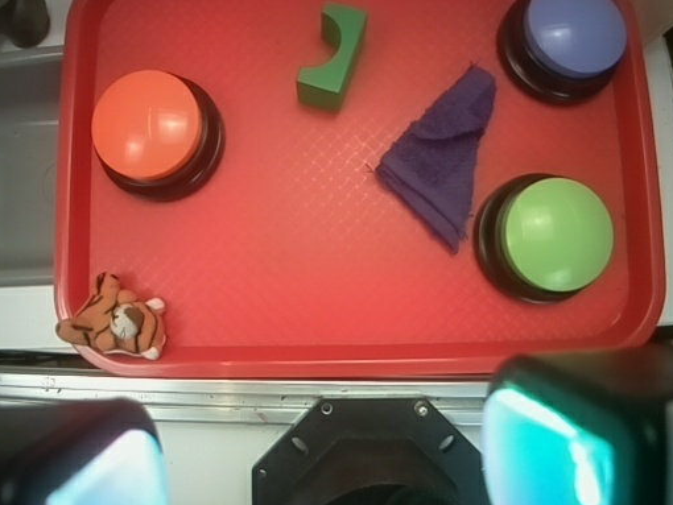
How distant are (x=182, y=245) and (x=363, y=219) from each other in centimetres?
12.8

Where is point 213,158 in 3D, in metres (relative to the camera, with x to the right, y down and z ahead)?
(-0.085, -0.065, 0.299)

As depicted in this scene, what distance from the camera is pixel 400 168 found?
304 mm

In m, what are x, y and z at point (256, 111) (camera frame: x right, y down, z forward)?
(-0.057, -0.102, 0.315)

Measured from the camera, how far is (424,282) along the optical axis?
30.4 centimetres

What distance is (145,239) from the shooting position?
0.30 m

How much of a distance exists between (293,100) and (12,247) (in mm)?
234

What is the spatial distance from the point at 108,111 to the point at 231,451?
0.795ft

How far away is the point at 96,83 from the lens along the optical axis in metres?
0.31

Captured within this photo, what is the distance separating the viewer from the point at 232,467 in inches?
11.44

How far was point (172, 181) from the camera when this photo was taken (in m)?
0.28

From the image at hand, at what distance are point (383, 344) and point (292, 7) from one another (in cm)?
25.7

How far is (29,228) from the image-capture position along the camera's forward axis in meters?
0.31

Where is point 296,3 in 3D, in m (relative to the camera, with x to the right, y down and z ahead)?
(-0.030, -0.186, 0.324)

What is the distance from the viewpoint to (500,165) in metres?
0.31

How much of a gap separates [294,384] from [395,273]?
0.338 feet

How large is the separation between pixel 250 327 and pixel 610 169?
0.29 meters

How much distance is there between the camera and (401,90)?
31.7 cm
